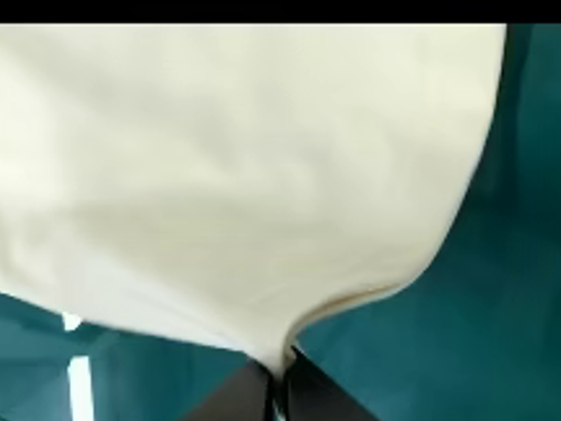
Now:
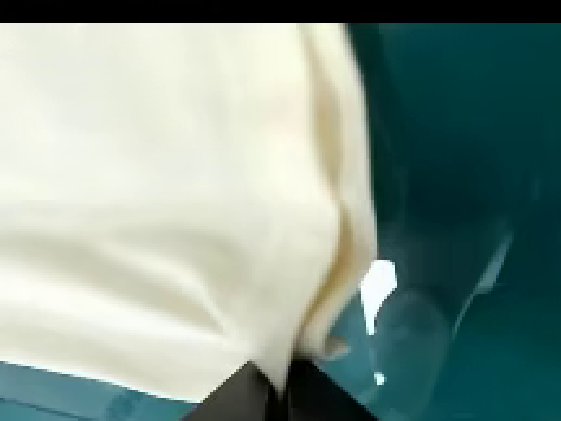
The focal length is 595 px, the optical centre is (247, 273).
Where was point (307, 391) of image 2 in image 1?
on the gripper
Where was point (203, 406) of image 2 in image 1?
on the gripper
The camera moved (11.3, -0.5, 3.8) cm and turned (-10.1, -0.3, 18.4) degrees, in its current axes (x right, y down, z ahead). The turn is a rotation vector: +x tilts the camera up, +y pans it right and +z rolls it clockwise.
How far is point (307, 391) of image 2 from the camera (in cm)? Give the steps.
Match in image 1: it moves with the camera, so can't triangulate
Depth by eye ≈ 13.1 cm
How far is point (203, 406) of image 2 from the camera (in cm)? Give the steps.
Match in image 1: it moves with the camera, so can't triangulate
Depth by eye ≈ 12.6 cm
